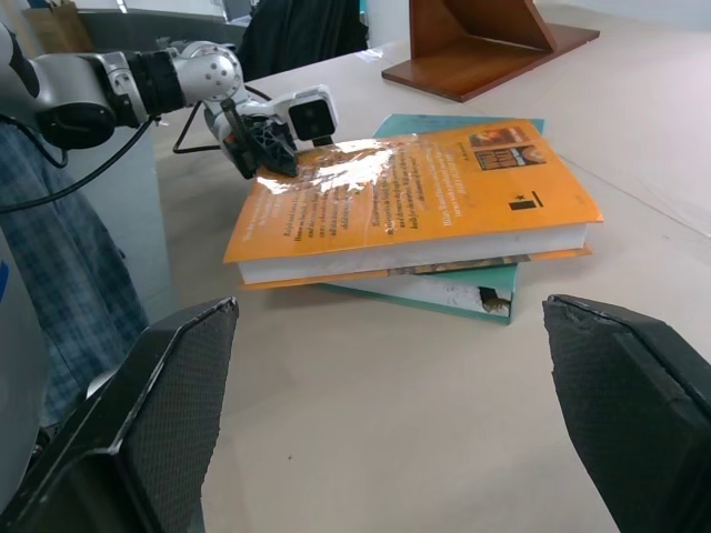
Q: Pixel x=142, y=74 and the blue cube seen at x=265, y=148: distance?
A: No blue cube visible.
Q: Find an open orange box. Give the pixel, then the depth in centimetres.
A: Not in the image.
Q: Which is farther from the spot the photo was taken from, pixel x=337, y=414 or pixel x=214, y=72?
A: Pixel x=214, y=72.
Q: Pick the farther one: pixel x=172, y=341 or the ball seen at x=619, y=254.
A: No ball in view.
